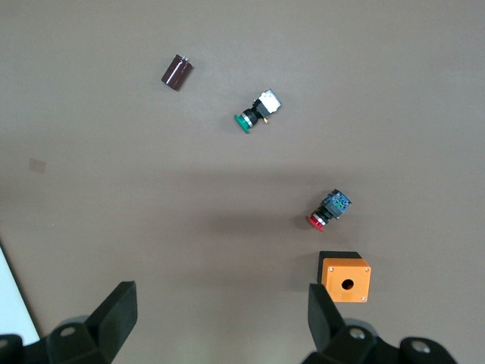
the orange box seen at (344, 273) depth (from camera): 52.4 cm
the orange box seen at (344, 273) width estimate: 9.1 cm
